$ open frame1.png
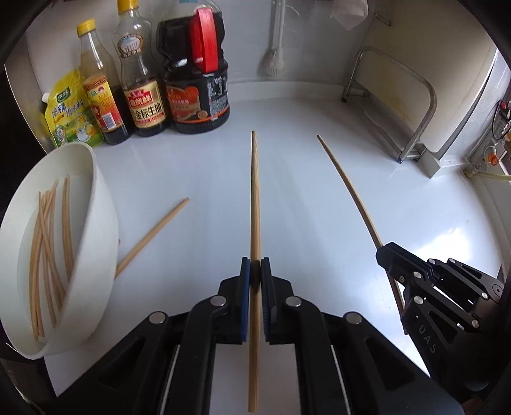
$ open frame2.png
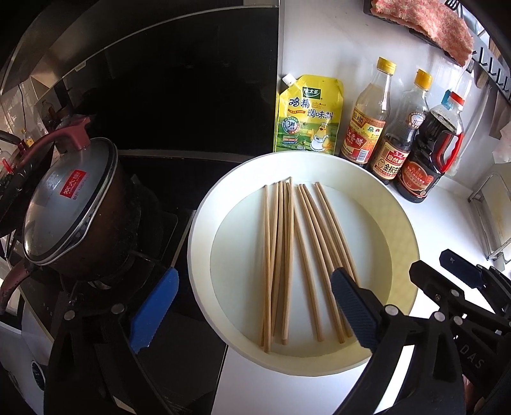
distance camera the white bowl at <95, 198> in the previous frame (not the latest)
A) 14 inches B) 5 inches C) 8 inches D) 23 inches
B
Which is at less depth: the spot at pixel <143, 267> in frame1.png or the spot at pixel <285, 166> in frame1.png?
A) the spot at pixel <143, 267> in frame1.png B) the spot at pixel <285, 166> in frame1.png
A
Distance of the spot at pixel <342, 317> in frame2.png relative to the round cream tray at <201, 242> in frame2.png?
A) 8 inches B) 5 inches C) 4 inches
A
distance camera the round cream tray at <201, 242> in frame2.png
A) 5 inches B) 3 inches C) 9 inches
C
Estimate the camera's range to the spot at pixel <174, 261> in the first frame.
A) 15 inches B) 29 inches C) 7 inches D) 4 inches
C
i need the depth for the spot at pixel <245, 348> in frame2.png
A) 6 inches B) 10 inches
A
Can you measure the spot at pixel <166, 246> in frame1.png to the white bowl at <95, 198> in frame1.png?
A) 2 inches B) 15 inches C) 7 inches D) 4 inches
D
